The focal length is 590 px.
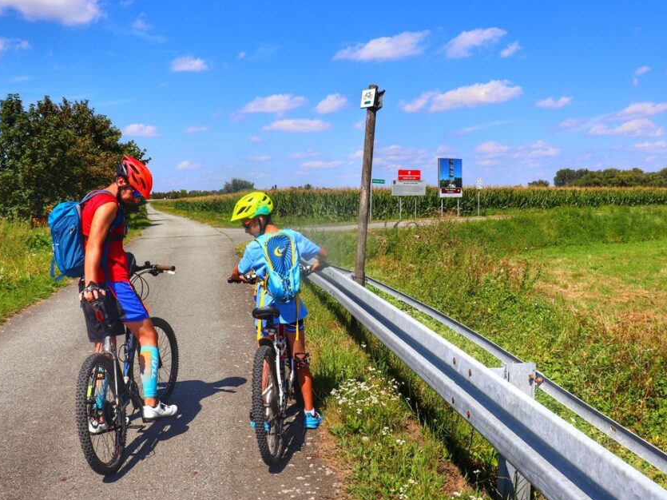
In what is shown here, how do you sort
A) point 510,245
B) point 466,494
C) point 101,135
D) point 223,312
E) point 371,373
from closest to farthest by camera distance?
point 466,494 → point 371,373 → point 223,312 → point 510,245 → point 101,135

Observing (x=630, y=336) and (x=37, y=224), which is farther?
(x=37, y=224)

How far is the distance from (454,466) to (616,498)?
204 cm

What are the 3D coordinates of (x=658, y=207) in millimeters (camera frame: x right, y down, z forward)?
(16747, -2193, 31332)

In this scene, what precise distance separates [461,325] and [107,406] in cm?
260

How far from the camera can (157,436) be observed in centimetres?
469

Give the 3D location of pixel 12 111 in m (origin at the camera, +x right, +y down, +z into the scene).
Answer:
(-14.69, -6.34, 26.63)

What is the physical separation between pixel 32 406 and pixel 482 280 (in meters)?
9.16

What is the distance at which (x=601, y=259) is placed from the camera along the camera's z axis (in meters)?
19.8

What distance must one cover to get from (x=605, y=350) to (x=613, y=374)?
0.73 meters

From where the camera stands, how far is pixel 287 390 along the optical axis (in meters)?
4.40

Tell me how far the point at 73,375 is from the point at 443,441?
4140 mm

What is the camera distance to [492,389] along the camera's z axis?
3.06 meters

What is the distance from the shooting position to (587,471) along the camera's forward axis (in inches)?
87.5

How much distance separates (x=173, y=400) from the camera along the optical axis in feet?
17.9

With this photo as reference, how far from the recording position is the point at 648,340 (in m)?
7.88

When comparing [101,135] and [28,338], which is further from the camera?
[101,135]

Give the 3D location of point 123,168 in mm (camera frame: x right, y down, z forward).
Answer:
(-1462, -564, 4076)

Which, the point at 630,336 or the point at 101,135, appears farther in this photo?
the point at 101,135

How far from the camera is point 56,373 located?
636cm

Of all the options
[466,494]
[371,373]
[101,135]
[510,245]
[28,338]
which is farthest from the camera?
[101,135]

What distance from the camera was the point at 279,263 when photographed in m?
4.29

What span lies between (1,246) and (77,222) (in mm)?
12879
